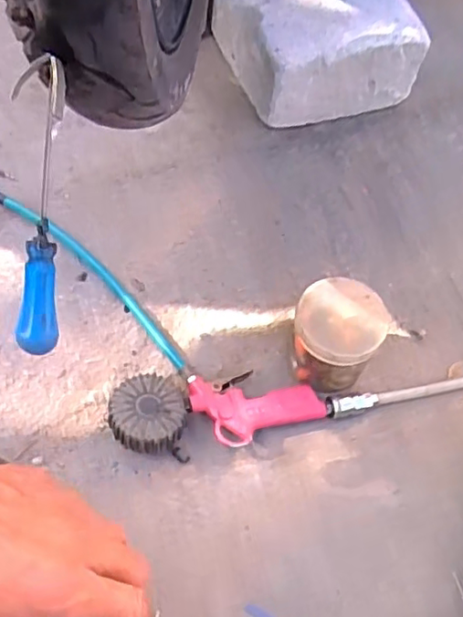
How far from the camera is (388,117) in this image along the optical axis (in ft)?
2.627

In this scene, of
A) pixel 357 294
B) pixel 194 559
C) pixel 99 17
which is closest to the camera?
pixel 99 17

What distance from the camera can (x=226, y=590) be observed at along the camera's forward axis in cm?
49.7

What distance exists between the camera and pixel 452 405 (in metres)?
0.604

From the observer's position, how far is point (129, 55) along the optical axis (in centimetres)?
33.7

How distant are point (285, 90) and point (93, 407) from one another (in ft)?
1.352

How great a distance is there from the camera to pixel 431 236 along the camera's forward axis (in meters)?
0.707

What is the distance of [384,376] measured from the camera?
61.3 centimetres

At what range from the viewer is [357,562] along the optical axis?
0.513 metres

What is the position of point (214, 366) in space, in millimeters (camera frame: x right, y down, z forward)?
(-17, 58, 601)

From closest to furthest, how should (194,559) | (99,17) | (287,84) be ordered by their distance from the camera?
(99,17) < (194,559) < (287,84)

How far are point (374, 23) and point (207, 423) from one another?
1.632 feet

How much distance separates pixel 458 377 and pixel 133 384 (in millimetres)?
327

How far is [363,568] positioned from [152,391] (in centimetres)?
23.9

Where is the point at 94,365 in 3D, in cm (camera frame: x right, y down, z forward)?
(-13.4, 5.6, 59.0)

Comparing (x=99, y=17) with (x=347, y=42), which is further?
(x=347, y=42)

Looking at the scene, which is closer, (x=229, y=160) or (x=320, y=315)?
(x=320, y=315)

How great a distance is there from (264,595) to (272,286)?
1.000 feet

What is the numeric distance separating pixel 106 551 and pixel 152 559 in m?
0.229

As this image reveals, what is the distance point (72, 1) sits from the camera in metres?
0.302

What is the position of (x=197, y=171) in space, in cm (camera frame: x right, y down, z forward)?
(-4.0, -15.8, 73.1)

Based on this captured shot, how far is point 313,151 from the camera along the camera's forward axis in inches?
29.90
